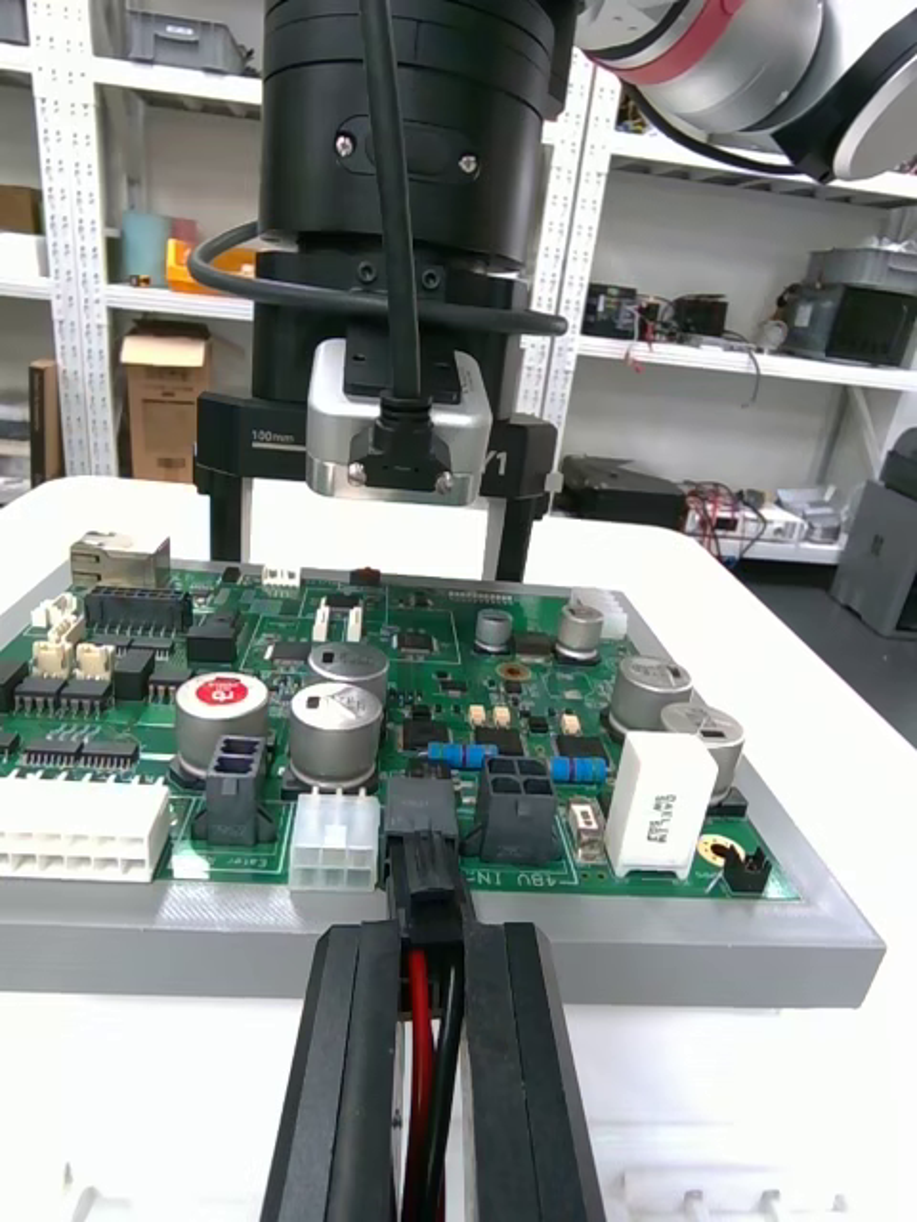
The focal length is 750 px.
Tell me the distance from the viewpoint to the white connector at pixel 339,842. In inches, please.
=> The camera is 5 inches from the white connector at pixel 339,842.
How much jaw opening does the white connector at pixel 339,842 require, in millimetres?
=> Looks like 15 millimetres.
